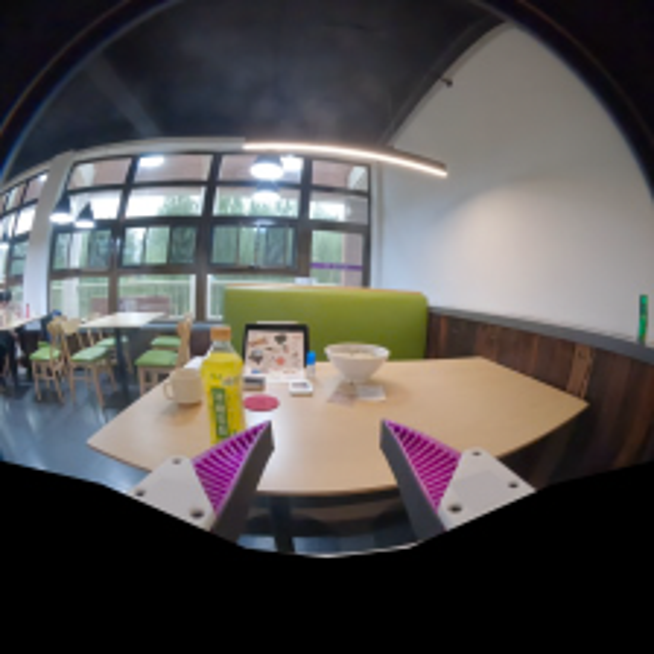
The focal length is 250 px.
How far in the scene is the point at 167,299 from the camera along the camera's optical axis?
2934 millimetres

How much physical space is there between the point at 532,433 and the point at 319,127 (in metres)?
3.75

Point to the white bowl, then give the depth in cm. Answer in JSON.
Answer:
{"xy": [357, 366], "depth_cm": 73.6}

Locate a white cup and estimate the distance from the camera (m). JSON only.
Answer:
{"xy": [188, 381], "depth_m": 0.525}

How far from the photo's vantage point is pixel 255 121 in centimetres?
245.2

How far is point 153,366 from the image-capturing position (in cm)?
168.4

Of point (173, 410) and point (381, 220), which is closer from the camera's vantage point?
point (173, 410)

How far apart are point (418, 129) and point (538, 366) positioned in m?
2.50

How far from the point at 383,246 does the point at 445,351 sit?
6.318ft

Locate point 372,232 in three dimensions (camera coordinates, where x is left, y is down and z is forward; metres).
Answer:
(-0.609, -1.306, 3.368)

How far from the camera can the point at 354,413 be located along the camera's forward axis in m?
0.59

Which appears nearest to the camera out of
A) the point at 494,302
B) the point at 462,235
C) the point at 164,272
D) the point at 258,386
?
the point at 258,386

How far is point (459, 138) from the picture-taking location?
1.35 meters

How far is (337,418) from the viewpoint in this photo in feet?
1.84

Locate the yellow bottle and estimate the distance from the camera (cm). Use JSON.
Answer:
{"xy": [223, 392], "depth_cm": 36.3}

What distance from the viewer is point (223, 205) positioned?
2954 mm

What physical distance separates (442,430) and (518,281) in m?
1.02

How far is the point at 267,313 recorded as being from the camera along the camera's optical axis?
1.52m

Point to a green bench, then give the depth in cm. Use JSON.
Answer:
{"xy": [366, 310], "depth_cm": 161.1}

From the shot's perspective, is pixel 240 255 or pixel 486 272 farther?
pixel 240 255

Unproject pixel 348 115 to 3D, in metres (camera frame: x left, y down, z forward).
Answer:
(-0.263, -2.725, 2.436)
